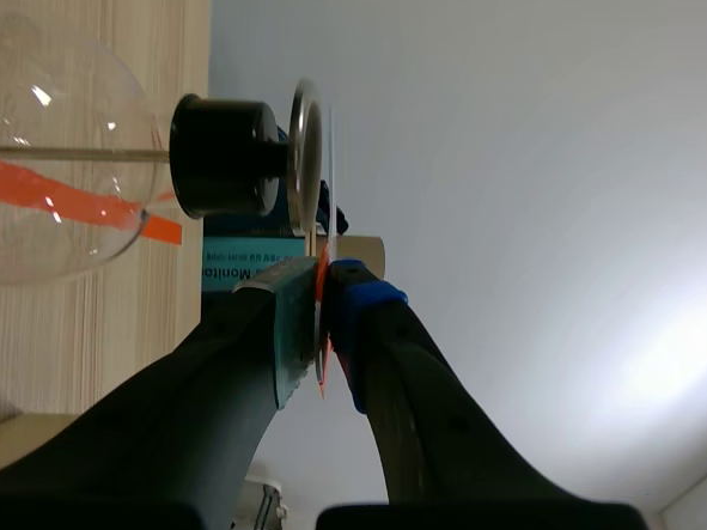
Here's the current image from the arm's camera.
<question>Could you estimate how far point 487,391 is from the camera?</question>
<answer>Approx. 1.622 meters</answer>
<question>distance from point 609,451 to point 172,230?</question>
<answer>Approx. 2.050 meters</answer>
<question>For point 346,7 and point 642,203, whose distance to the camera is larger?</question>
<answer>Point 642,203</answer>
<question>What's the depth to point 609,451?</question>
<answer>Approx. 1.872 meters</answer>
<question>Pick the farther one: point 172,230 or point 469,65.</question>
<answer>Point 469,65</answer>
<question>Need depth of point 180,5 from the camera.</question>
<answer>Approx. 0.427 meters</answer>
